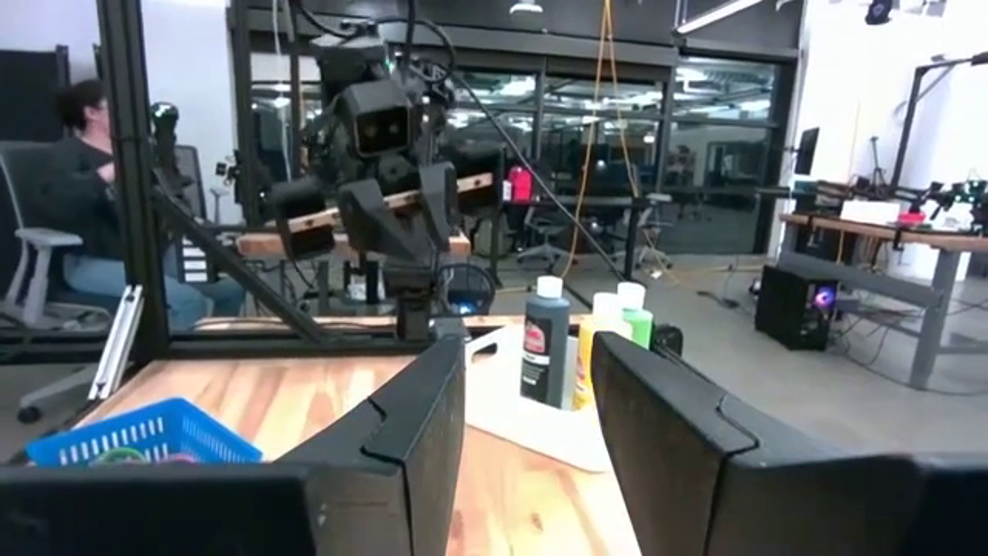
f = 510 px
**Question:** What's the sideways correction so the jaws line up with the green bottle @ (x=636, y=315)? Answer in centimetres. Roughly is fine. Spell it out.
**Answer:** Right by fourteen centimetres.

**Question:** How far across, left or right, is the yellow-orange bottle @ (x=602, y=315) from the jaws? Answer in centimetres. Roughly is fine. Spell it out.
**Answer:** Right by nine centimetres.

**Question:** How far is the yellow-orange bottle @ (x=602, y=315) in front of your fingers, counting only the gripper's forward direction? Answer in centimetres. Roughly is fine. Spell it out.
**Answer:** Thirty-two centimetres.

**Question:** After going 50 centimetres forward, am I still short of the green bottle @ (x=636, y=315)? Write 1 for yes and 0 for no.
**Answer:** 0

